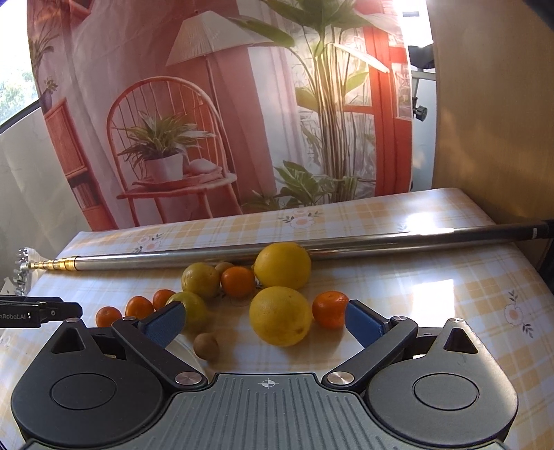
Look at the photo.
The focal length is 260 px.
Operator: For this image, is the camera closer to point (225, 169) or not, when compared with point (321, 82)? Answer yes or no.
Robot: No
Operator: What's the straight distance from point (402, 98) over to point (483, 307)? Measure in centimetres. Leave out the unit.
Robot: 52.5
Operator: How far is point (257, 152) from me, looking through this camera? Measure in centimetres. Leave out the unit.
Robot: 67.7
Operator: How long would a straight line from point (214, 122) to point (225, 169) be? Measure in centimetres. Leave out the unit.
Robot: 14.4
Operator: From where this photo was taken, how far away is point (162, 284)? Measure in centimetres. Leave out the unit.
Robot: 34.3
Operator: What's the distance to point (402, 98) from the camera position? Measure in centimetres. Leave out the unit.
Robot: 49.6
